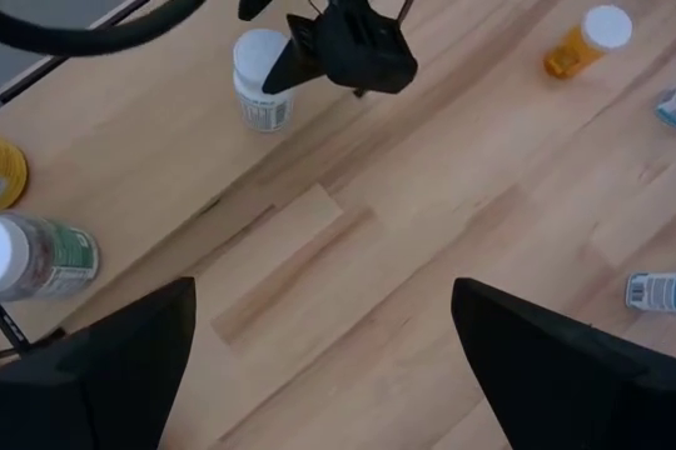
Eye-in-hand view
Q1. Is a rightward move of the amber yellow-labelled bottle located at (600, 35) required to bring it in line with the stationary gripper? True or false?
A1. false

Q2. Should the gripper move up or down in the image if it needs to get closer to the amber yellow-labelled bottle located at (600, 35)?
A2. up

